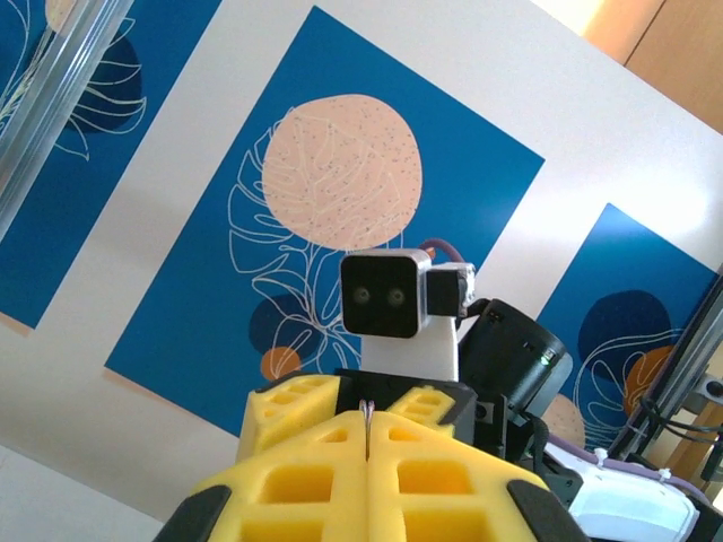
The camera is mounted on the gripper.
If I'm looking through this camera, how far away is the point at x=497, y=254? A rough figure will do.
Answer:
It's roughly 69 cm from the lens.
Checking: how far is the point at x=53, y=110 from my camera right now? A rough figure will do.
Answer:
Its depth is about 60 cm.
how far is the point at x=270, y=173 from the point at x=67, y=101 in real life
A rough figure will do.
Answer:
~29 cm
